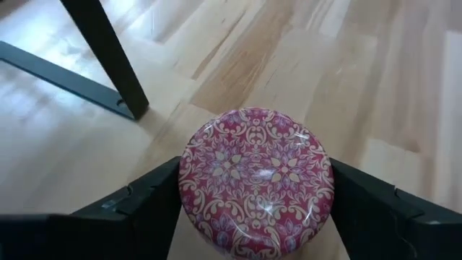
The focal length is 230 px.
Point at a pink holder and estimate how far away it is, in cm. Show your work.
Pixel: (255, 178)
Opposite edges: (193, 224), (318, 141)
Apparent size = √((318 − 193)² + (224 − 141)²) = 150 px
True size ≈ 6.1 cm
Depth = focal length × true size / apparent size = 230 × 6.1 / 150 = 9.4 cm
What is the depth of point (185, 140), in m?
0.164
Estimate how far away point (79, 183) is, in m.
0.150
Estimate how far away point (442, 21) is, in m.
0.223
